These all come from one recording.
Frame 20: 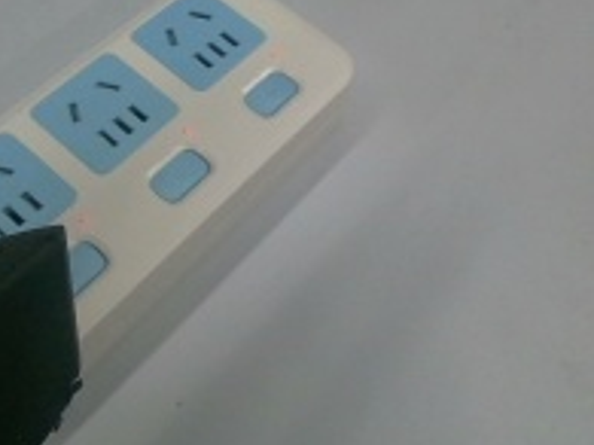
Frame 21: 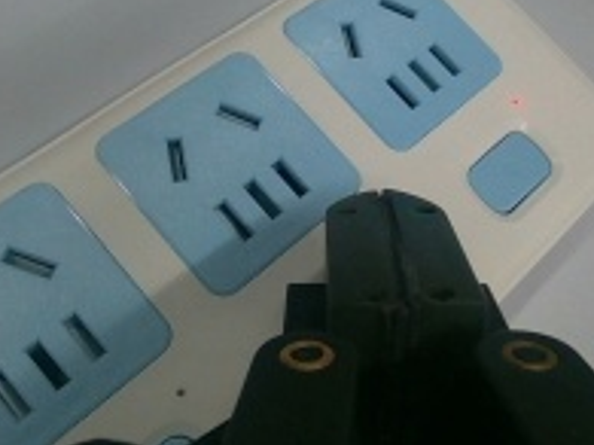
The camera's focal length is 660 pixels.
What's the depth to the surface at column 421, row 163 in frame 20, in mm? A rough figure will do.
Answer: Depth: 248 mm.
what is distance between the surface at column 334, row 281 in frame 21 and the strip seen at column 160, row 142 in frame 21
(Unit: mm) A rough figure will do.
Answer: ~47 mm
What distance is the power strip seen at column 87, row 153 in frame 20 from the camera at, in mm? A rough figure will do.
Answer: I'd say 203 mm.
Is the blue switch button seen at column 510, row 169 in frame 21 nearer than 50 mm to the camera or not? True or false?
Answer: False
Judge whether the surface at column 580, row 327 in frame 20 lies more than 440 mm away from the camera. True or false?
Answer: False
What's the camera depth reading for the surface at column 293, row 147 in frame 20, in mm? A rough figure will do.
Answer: Somewhere near 223 mm.
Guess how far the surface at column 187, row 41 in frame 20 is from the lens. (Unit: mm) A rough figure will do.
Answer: Close to 224 mm.
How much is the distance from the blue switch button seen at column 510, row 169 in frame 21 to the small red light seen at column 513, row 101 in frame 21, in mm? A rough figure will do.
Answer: I'd say 15 mm.
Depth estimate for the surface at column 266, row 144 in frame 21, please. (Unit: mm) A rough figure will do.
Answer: Looks like 116 mm.
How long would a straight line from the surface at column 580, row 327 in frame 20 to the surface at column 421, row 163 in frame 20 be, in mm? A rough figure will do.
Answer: Around 81 mm.
